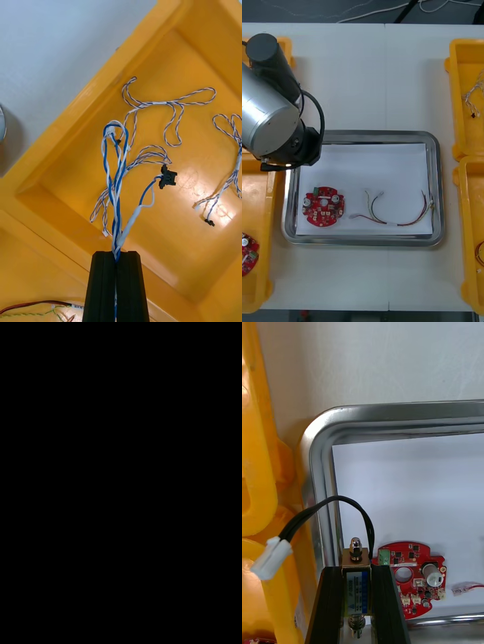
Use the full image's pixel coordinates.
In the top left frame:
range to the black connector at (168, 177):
10.6 inches
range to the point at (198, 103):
10.4 inches
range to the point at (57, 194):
10.1 inches
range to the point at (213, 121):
10.6 inches
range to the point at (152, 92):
10.1 inches
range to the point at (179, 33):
10.0 inches
